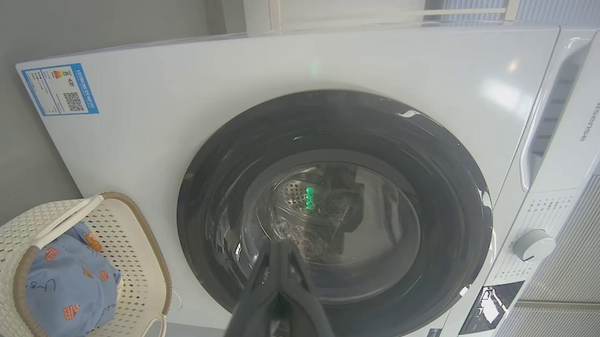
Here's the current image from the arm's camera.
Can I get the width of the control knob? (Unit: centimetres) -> 4.9
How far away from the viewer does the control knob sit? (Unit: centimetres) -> 38.7
